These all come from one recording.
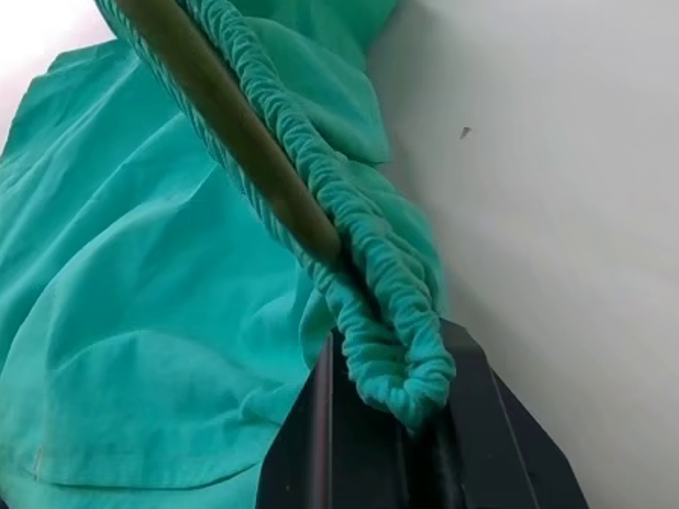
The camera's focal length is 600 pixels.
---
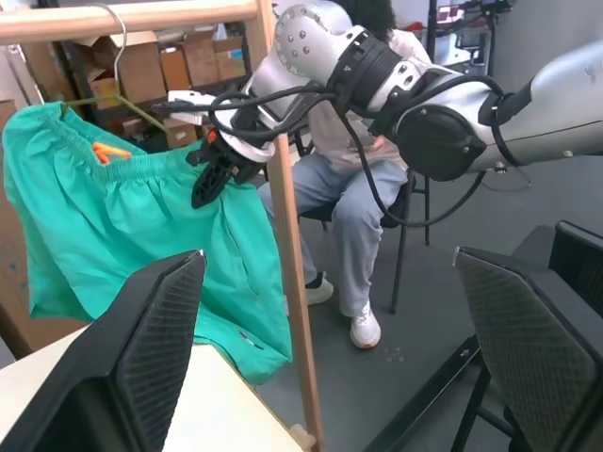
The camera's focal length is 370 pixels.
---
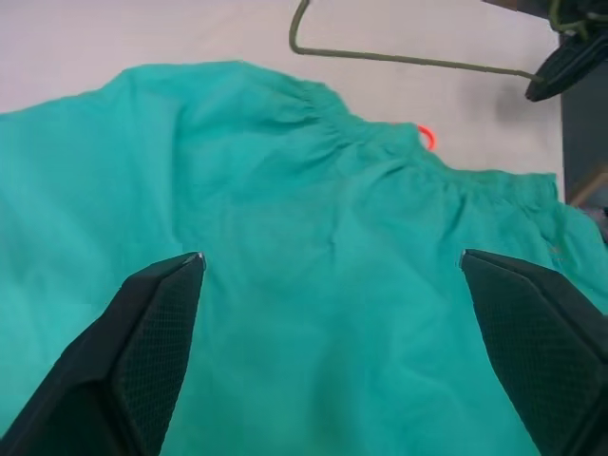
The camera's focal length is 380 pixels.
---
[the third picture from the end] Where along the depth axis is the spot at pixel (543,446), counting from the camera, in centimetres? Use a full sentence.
Judging by eye, the spot at pixel (543,446) is 6.5 cm from the camera.

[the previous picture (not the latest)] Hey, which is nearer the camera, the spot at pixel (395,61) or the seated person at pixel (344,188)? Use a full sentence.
Between the spot at pixel (395,61) and the seated person at pixel (344,188), the one more in the foreground is the spot at pixel (395,61).

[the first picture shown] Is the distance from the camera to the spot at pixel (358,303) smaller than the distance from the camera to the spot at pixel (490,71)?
yes

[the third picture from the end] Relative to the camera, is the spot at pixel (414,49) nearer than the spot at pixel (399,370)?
no

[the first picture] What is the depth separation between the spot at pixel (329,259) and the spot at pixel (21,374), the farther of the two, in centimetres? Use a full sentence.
Along the depth axis, the spot at pixel (21,374) lies beyond the spot at pixel (329,259) by 8.6 cm.

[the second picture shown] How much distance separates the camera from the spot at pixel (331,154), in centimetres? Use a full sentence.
Relative to the camera, the spot at pixel (331,154) sits at a depth of 109.0 cm.

